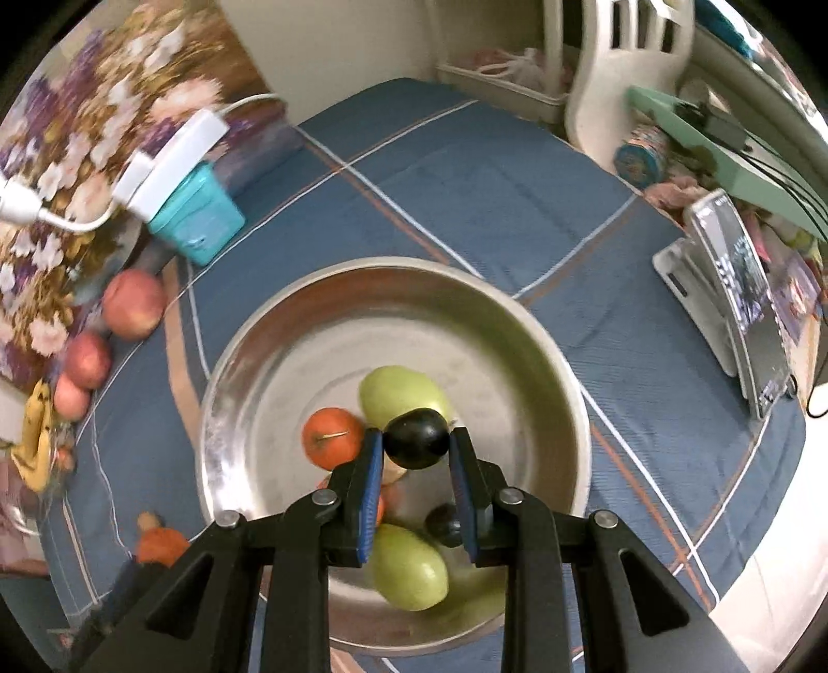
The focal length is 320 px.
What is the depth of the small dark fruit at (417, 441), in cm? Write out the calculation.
Physical size ~ 2.2 cm
Edge pixels: (406, 413), (428, 467)
Size in pixels = sqrt((428 - 406)**2 + (467 - 413)**2) = 58 px
Distance = focal length * physical size / size in pixels = 320 * 2.2 / 58 = 12.1 cm
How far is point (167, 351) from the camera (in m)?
0.229
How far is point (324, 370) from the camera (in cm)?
19.8
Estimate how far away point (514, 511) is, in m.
0.070
